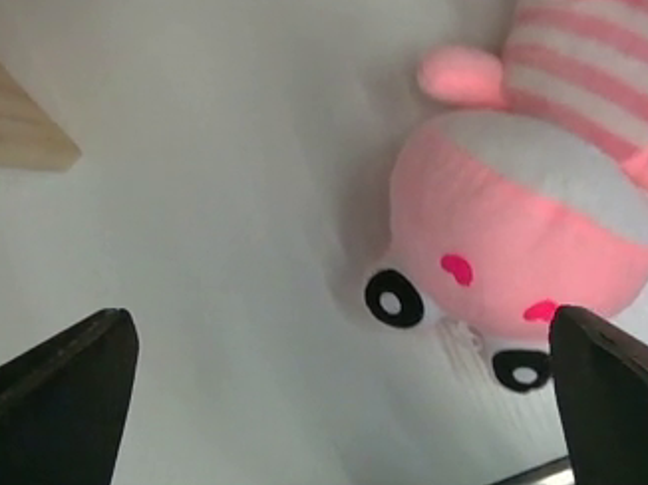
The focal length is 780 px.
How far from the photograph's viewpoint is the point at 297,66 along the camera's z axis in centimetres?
38.7

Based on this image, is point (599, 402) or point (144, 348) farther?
point (144, 348)

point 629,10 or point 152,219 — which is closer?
point 629,10

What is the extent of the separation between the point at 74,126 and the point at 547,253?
0.246m

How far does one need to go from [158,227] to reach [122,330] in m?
0.261

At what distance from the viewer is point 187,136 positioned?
0.395 m

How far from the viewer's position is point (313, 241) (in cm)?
39.2

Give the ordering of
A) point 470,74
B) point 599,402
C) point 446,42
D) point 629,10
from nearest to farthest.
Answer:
point 599,402
point 629,10
point 470,74
point 446,42

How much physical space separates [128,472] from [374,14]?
26.6cm

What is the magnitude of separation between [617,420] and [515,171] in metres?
0.199

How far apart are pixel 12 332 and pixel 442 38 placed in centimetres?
26.8

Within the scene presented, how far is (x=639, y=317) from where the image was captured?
1.239 ft

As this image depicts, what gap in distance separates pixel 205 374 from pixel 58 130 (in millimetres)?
146

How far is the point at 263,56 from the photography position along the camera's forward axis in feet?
1.276

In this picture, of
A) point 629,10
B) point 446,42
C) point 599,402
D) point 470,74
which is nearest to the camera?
point 599,402

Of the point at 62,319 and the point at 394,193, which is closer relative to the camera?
the point at 394,193

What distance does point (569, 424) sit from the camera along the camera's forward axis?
0.137 meters

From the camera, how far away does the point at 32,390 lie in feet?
0.339

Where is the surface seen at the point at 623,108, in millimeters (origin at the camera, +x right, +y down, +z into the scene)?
(120, -54, 308)

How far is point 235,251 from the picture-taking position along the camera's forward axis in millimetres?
396

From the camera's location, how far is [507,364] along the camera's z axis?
34.4 cm

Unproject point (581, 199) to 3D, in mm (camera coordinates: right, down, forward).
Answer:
(100, -17, 299)

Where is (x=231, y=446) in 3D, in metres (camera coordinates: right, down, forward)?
(-0.048, 0.105, 0.402)
